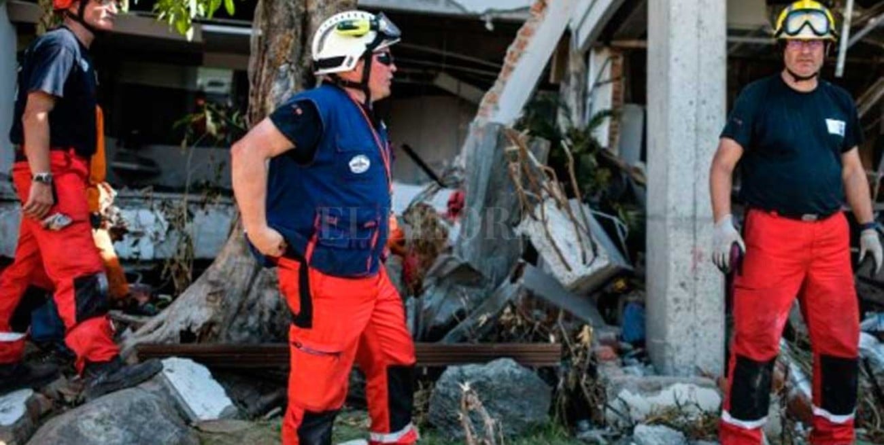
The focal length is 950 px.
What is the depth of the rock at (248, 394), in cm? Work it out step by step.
Opposite edges: (211, 374), (285, 378)
True span ~ 36.9 cm
Span in pixels = sqrt((285 - 211)**2 + (378 - 374)**2) = 74 px
Depth = focal length * true span / span in pixels = 950 * 36.9 / 74 = 473.7 cm
